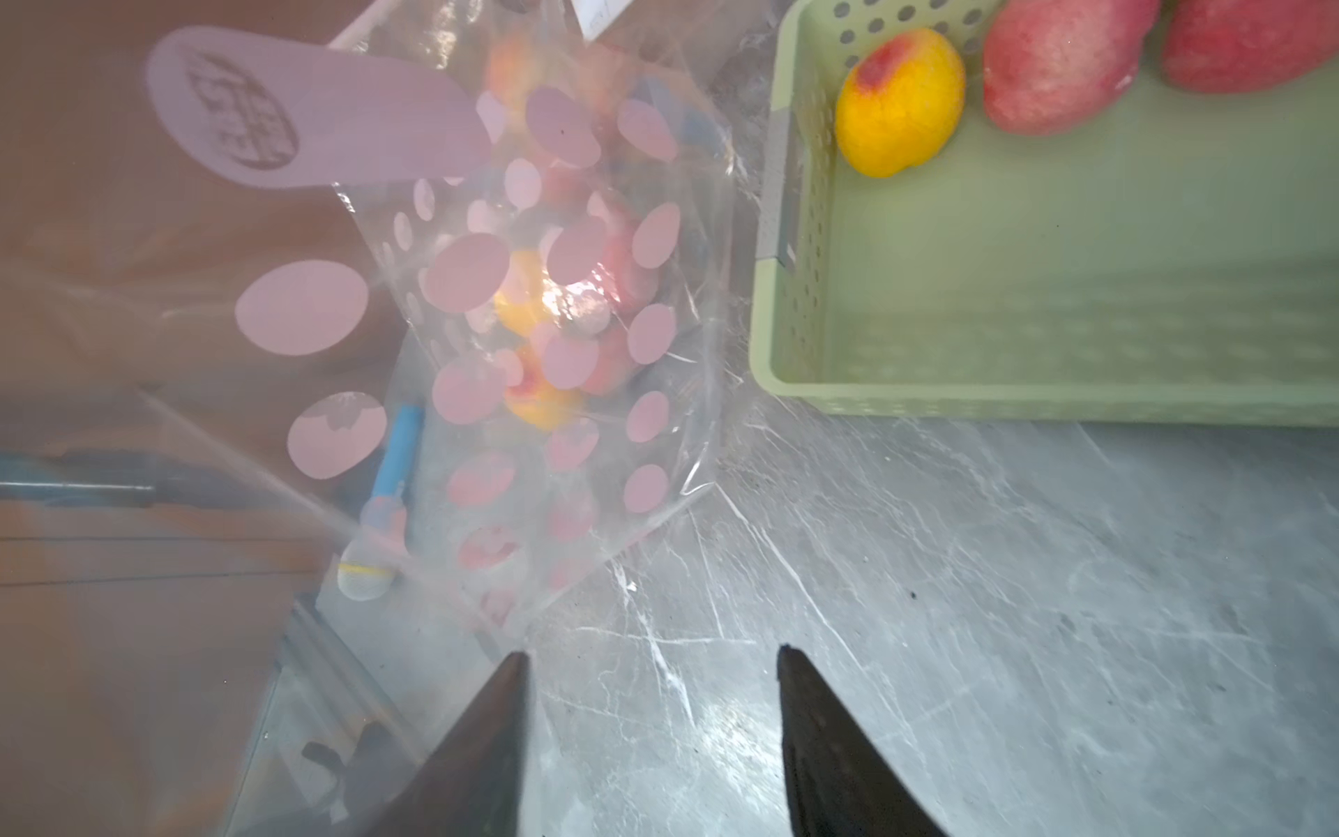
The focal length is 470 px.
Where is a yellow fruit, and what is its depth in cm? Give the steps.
Pixel: (904, 91)
Edges: (867, 57), (935, 154)
Apparent span = sqrt((935 - 867)**2 + (154 - 57)**2) = 118 px
True span ~ 6.0 cm
Depth = focal length * true span / apparent span = 470 * 6.0 / 118 = 23.9 cm
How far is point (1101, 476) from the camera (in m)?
0.213
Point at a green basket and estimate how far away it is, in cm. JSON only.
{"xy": [1095, 274], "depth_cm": 22.5}
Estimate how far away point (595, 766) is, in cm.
31.5
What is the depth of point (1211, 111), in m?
0.213
